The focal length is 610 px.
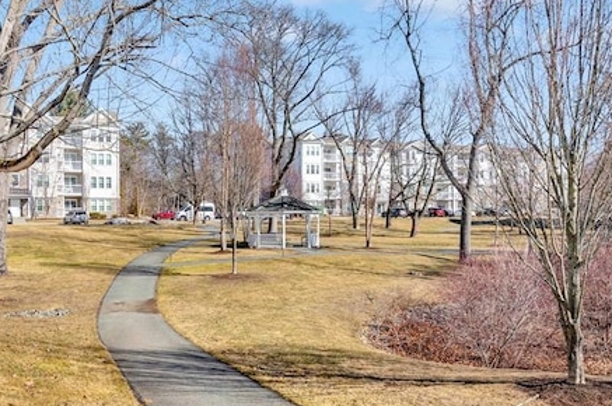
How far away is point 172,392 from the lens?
8.01 m

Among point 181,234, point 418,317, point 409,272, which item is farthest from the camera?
point 181,234

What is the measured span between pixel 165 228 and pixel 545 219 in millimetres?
43160

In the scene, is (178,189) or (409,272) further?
(178,189)

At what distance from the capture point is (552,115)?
7.00 metres

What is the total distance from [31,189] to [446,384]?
211 ft

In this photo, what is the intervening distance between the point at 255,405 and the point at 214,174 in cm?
2478

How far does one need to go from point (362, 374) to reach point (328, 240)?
32465 millimetres

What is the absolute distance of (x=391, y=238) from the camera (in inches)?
1700

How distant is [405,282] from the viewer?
22197 mm

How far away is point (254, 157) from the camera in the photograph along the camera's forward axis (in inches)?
1013

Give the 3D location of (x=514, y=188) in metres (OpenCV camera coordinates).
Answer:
(2.64, -0.18, 7.73)

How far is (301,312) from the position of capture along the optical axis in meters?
15.4

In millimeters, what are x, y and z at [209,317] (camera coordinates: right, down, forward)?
(-2275, 2689, 14196)

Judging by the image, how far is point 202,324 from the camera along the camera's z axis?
43.7ft

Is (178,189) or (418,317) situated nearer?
(418,317)

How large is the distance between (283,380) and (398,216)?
67318mm

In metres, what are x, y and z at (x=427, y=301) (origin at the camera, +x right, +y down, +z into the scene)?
(3.75, 3.04, 18.68)

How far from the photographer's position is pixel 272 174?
42.8 m

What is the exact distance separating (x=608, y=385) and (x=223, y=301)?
1056 centimetres

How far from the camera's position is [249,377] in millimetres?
8906

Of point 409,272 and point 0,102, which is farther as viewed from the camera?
point 409,272

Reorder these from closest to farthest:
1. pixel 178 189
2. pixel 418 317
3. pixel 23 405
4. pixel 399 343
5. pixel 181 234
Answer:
pixel 23 405 → pixel 399 343 → pixel 418 317 → pixel 181 234 → pixel 178 189
